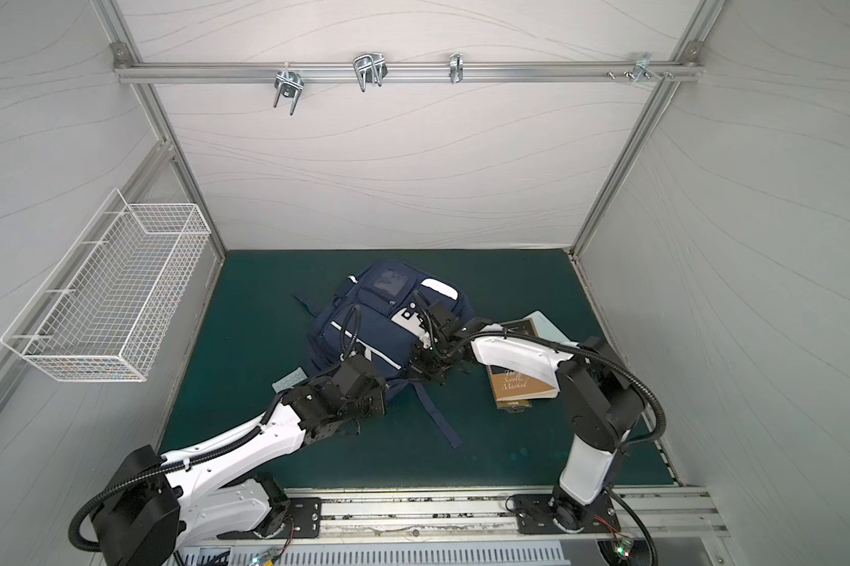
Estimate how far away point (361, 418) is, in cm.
70.9
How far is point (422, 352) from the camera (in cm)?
82.7
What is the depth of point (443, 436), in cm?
85.9
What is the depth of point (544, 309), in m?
1.097
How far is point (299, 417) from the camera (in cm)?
55.6
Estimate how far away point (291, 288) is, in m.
1.147
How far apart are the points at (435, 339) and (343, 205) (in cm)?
54.9
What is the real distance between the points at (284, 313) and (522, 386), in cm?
66.6
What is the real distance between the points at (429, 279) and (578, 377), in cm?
62.9
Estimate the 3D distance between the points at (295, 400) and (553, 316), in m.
0.787
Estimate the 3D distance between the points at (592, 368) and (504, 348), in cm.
12.7
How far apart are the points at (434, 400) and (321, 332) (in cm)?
34.0
